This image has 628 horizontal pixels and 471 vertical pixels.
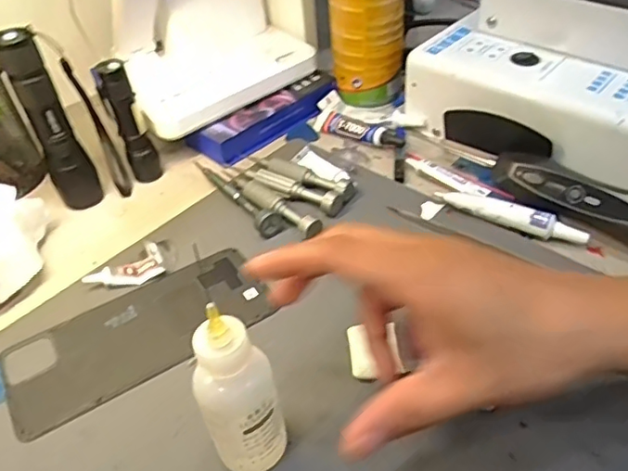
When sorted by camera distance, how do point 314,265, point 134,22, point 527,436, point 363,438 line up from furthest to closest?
point 134,22 → point 527,436 → point 314,265 → point 363,438

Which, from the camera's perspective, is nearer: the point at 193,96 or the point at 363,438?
the point at 363,438

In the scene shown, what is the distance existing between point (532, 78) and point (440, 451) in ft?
0.945

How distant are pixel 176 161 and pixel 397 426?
1.136 ft

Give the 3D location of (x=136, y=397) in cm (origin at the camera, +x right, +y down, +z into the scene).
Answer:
(-9.7, 8.9, 31.7)

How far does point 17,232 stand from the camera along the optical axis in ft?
1.260

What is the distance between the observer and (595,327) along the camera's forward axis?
0.213m

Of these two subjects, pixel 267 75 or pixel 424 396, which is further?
pixel 267 75

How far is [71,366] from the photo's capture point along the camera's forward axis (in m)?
0.336

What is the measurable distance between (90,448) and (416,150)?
328 mm

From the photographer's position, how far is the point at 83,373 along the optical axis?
1.087 feet

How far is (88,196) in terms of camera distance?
1.498ft

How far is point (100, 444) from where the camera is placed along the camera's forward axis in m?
0.299

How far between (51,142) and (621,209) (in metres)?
0.399

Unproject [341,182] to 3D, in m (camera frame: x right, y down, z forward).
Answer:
(0.021, -0.040, 0.423)

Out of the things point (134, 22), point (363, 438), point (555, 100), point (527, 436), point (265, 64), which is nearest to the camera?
point (363, 438)

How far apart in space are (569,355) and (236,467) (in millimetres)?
163

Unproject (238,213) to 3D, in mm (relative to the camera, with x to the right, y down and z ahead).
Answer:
(-55, -16, 421)

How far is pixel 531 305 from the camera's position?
0.216 m

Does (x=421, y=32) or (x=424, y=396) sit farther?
(x=421, y=32)

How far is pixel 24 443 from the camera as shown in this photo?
0.302 metres

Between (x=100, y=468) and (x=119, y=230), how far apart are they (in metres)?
0.187

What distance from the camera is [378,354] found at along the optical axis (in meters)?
0.267
